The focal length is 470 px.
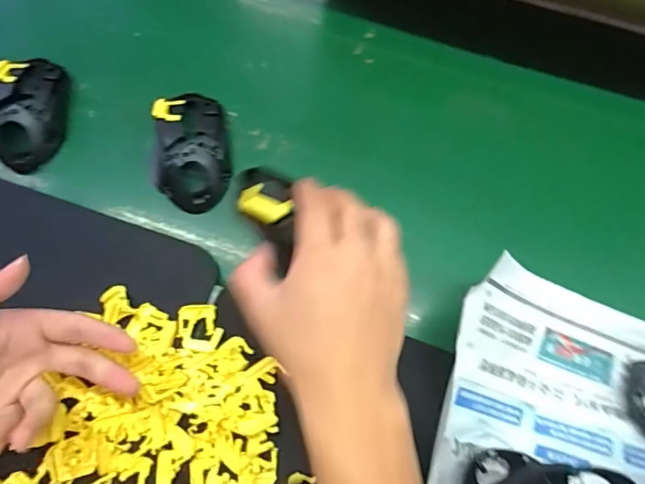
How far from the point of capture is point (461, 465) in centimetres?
33.9

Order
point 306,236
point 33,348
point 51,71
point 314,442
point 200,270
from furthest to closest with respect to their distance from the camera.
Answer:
point 51,71
point 200,270
point 33,348
point 306,236
point 314,442

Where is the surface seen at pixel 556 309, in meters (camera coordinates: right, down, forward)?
(0.185, 0.054, 0.377)

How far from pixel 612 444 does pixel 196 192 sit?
0.388 m

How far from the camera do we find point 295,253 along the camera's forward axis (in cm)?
27.6

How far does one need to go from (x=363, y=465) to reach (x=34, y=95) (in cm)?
42.3

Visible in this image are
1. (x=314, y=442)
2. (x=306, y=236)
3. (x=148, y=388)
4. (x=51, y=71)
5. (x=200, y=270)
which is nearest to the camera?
(x=314, y=442)

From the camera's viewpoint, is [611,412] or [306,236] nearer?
[306,236]

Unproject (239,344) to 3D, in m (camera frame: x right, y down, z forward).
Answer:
(-0.066, 0.081, 0.371)

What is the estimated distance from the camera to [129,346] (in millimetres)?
315

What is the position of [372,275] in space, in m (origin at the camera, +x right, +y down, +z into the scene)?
(0.029, 0.019, 0.273)

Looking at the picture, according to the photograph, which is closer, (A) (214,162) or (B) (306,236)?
(B) (306,236)

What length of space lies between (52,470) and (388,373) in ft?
0.863

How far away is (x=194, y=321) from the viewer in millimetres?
379

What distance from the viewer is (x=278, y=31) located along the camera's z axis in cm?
49.8

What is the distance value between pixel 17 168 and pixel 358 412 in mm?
380

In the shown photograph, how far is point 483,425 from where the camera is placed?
35.2 cm

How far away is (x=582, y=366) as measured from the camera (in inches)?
15.01

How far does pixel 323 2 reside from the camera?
51.9 centimetres

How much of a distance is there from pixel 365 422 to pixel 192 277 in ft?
0.681

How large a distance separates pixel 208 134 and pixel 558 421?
370mm

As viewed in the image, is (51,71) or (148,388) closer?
(148,388)

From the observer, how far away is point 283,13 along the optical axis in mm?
510
